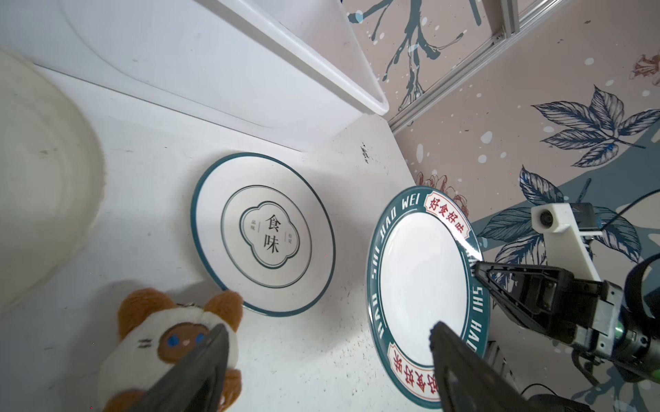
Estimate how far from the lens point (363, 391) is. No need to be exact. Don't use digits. two hundred sixty-seven millimetres
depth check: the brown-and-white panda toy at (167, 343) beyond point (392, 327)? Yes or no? no
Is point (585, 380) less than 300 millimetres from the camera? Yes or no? no
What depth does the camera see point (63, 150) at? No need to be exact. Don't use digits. one hundred sixty-eight millimetres
